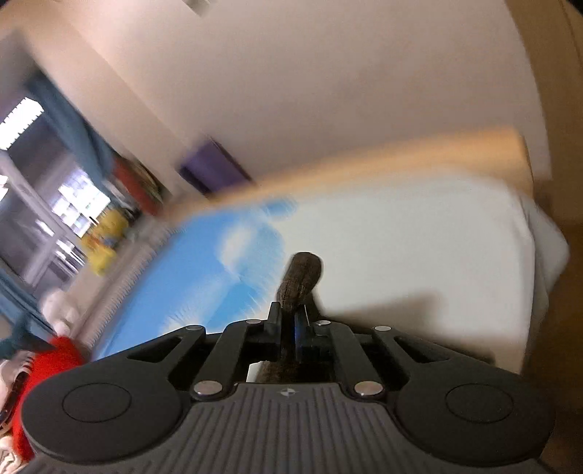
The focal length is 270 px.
> Check which of the spot at pixel column 101, row 277 and the spot at pixel column 179, row 306 is farther from the camera. Reply in plain English.
the spot at pixel column 101, row 277
> The spot at pixel column 105, row 182 vs the spot at pixel column 229, row 207: how much deeper into the scene is the first? Reply in plain English.
Roughly 0.653 meters farther from the camera.
> How far away does the spot at pixel column 454, row 170 sit from the point where this was shot? Reply in plain English.
Looks like 0.311 meters.
> depth of the spot at pixel column 456, row 41
Reply in plain English.
I'd say 0.429 meters.
> i need the depth for the spot at pixel column 130, row 396
Reply in plain English.
It's roughly 0.048 meters from the lens.
> Q: distance between the spot at pixel column 179, row 306 and the spot at pixel column 101, row 277? Reply in plain English.
They're about 0.856 meters apart.
